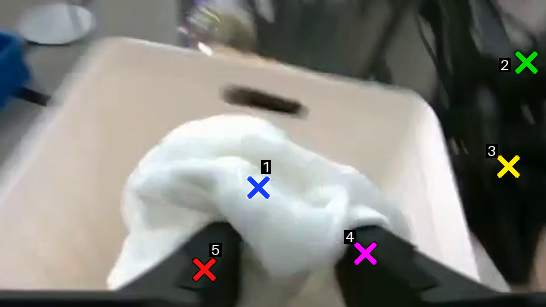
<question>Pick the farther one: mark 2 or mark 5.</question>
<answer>mark 2</answer>
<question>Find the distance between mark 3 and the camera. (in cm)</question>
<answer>roughly 31.4 cm</answer>
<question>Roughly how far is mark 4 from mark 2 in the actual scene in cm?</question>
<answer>roughly 33.6 cm</answer>
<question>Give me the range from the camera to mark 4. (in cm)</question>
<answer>roughly 7.7 cm</answer>
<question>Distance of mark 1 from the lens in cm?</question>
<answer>roughly 9.0 cm</answer>
